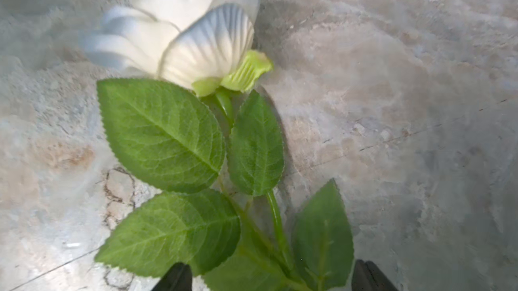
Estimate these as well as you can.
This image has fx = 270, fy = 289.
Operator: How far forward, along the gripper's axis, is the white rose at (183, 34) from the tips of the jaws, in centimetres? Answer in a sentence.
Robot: The forward distance from the fingertips along the gripper's pointing direction to the white rose at (183, 34) is 5.3 cm.
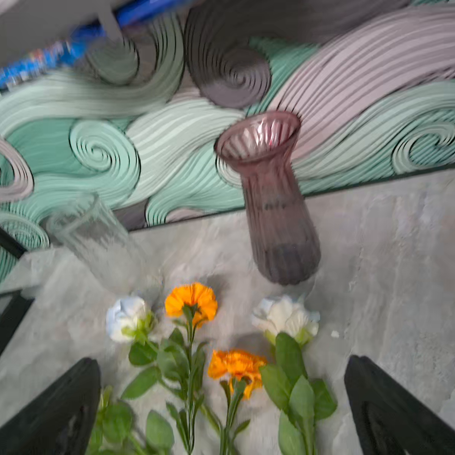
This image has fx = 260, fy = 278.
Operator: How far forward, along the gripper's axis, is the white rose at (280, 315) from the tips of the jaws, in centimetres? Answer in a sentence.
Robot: The forward distance from the fingertips along the gripper's pointing direction to the white rose at (280, 315) is 16.5 cm.
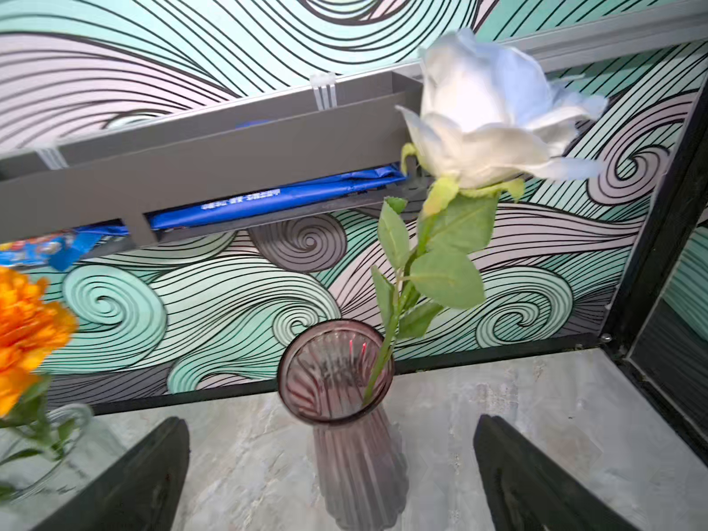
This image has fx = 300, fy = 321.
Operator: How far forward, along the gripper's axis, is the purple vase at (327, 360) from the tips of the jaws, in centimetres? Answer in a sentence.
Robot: The forward distance from the fingertips along the gripper's pointing direction to the purple vase at (327, 360) is 15.4 cm.
